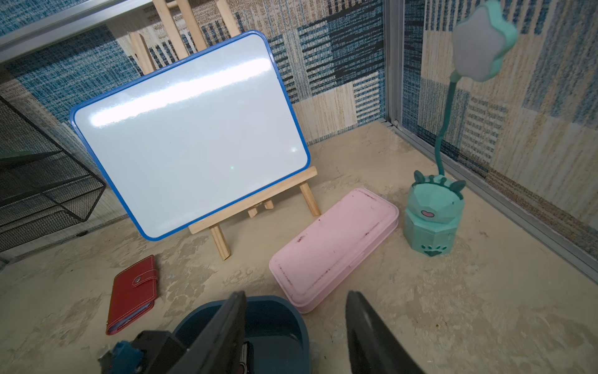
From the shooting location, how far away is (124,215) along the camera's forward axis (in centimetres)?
60.3

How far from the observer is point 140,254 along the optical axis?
46.6 centimetres

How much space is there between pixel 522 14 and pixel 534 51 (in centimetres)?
4.7

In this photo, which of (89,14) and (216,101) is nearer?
(216,101)

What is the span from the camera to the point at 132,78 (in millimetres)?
460

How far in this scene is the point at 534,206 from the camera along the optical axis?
0.326 meters

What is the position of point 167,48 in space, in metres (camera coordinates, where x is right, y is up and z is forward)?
(-0.271, 0.270, 0.444)

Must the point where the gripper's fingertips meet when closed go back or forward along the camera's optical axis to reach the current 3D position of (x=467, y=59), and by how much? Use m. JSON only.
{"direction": "forward", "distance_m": 0.070}

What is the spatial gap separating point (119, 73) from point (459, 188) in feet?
2.113

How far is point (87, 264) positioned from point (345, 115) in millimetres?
739

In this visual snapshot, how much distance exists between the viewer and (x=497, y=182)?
1.228ft

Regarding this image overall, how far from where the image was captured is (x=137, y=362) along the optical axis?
0.471 feet

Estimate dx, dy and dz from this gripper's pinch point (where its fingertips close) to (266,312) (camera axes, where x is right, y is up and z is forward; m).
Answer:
(-0.036, -0.092, 0.158)

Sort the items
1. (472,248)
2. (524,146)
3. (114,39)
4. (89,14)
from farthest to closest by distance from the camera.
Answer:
1. (114,39)
2. (89,14)
3. (524,146)
4. (472,248)

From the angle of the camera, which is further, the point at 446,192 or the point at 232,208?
the point at 232,208

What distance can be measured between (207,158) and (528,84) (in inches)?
18.29

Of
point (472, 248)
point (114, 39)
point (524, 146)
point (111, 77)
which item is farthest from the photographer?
point (111, 77)

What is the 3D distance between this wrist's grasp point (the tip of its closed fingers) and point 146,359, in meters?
0.132

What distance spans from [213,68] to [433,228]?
14.15 inches

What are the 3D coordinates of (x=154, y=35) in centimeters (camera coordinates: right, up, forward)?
(-29.0, 28.5, 42.9)

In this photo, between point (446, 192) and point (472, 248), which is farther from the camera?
point (472, 248)

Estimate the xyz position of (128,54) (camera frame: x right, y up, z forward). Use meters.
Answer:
(-0.348, 0.255, 0.436)

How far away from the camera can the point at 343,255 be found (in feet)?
0.952

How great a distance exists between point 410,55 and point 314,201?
39.0cm

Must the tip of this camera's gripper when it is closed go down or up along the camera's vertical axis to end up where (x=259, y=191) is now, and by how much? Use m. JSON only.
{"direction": "up", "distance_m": 0.040}

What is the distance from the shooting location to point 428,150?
49.3cm

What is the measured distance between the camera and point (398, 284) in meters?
0.273
